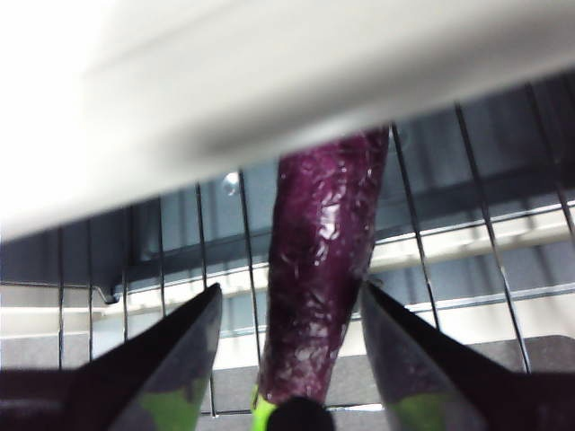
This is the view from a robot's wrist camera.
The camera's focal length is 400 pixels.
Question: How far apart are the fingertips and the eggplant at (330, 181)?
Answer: About 4.2 cm

